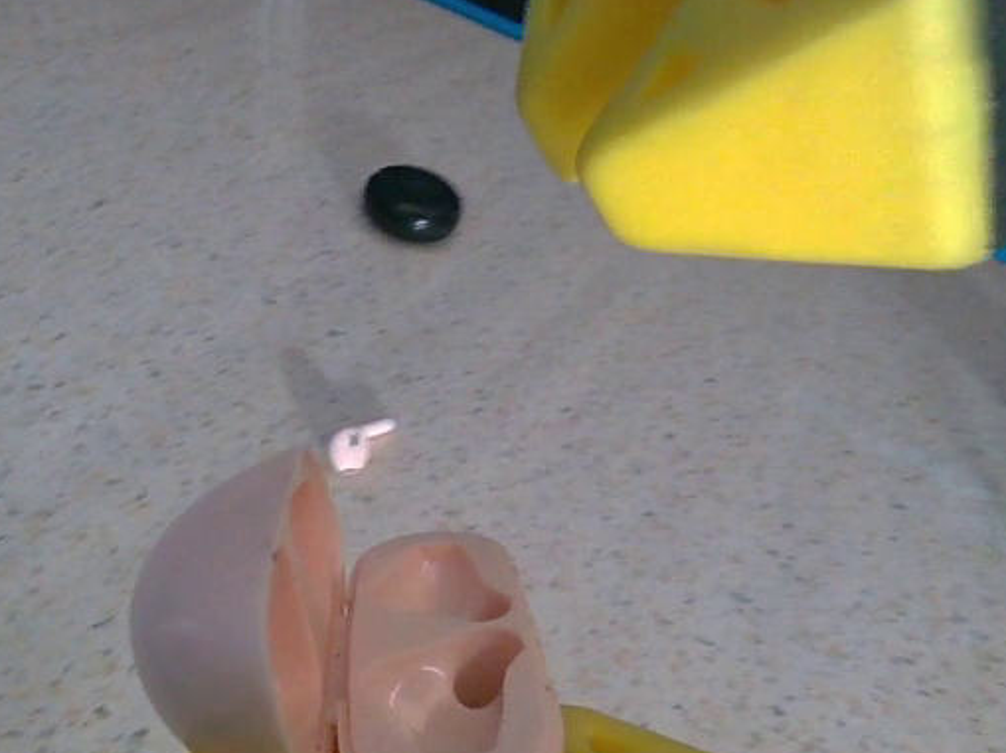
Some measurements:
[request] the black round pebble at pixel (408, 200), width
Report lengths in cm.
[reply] ~4.5 centimetres
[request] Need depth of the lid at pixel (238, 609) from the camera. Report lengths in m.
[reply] ~0.060 metres
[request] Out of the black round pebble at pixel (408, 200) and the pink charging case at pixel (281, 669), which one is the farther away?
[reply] The black round pebble
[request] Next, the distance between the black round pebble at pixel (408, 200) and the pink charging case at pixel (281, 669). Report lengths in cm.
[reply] ~33.3 centimetres
